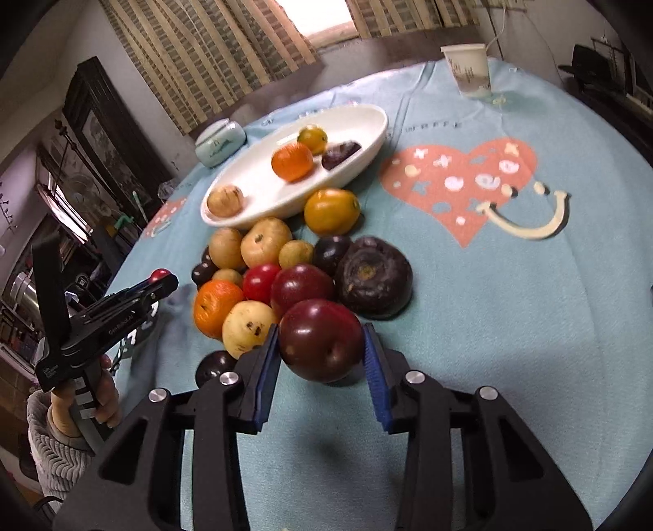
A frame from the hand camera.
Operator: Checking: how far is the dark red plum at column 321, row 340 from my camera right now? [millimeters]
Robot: 101 mm, roughly.
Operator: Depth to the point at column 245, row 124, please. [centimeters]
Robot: Maybe 113.5 cm.
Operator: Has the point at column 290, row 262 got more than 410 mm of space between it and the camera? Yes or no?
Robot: no
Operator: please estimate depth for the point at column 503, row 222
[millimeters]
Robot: Approximately 136 mm.
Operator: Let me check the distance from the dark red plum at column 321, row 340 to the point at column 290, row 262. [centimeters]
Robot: Somewhere around 8.7 cm.
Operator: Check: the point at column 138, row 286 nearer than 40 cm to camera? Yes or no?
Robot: yes
